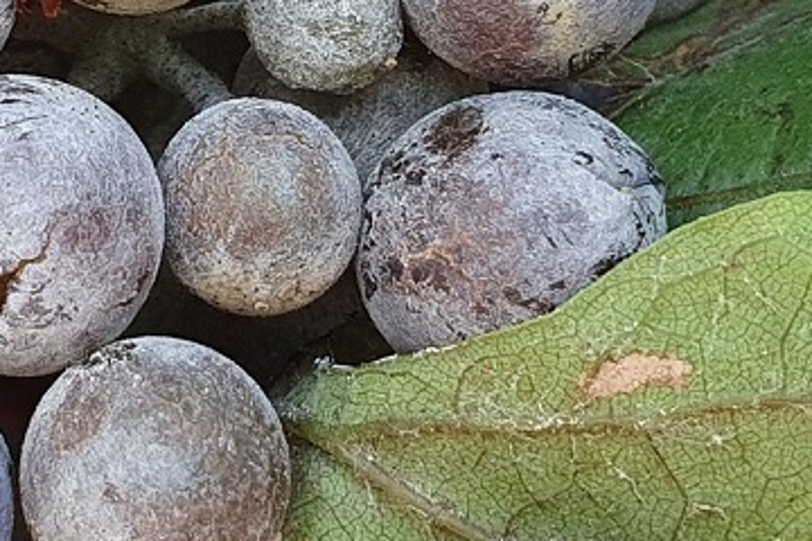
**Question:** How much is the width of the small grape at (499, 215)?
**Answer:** Something like 13 millimetres.

